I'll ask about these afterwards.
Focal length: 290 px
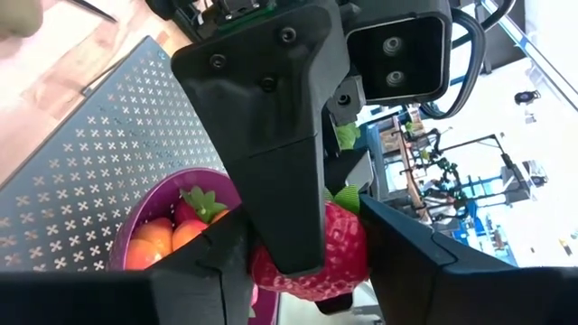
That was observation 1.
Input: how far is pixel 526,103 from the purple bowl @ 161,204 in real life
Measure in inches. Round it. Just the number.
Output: 192
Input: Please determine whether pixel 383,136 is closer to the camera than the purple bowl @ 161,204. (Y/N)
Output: N
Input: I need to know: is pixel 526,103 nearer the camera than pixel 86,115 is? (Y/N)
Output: N
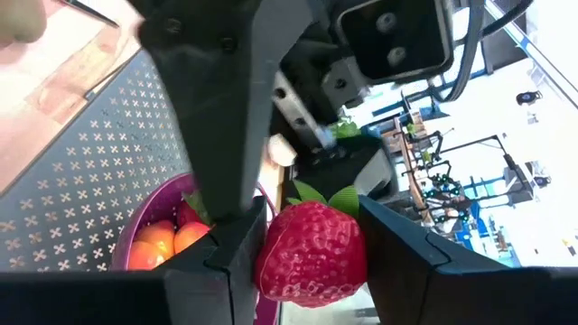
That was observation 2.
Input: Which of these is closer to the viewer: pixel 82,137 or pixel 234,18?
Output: pixel 234,18
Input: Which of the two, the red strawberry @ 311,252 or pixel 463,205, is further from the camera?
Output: pixel 463,205
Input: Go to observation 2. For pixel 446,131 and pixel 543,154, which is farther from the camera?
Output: pixel 446,131
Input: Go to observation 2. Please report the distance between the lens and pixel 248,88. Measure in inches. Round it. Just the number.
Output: 3
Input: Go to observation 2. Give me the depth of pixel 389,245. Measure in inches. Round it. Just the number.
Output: 3
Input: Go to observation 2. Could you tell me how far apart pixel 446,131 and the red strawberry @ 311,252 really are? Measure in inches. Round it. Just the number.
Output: 186
